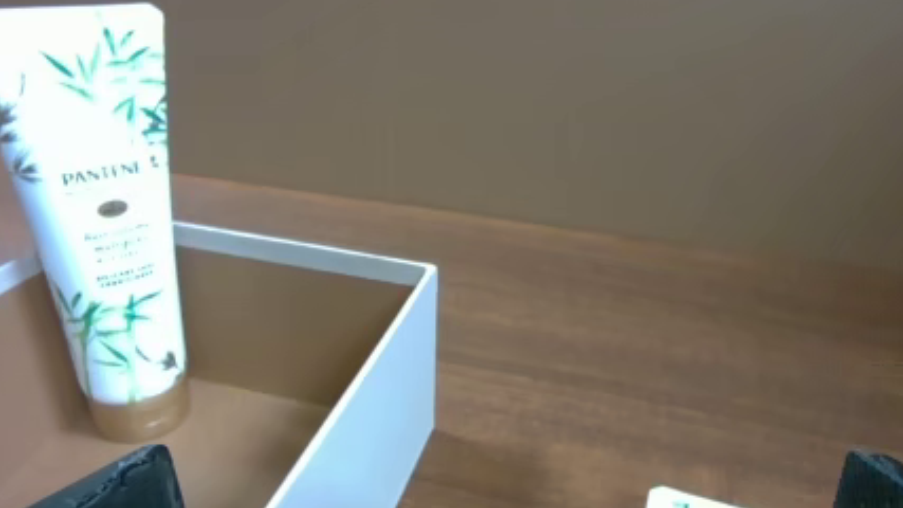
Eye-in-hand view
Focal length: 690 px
Q: To fix the centring error on the white Pantene tube, should the camera be rotated left or right?
A: left
Q: If the robot kept only the left half of the image, would the white Pantene tube still be visible?
A: yes
